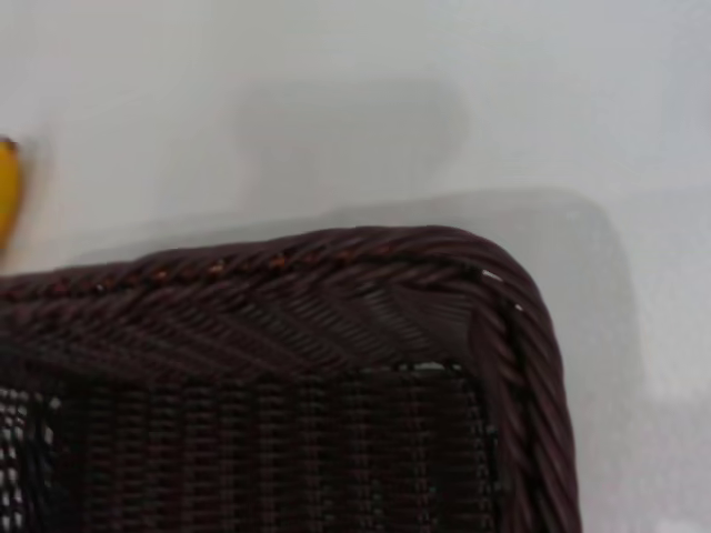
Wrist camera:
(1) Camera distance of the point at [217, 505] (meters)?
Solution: Close to 0.304m.
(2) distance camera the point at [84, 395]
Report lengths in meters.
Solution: Its depth is about 0.335m.
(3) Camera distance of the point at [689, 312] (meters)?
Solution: Its depth is about 0.272m.
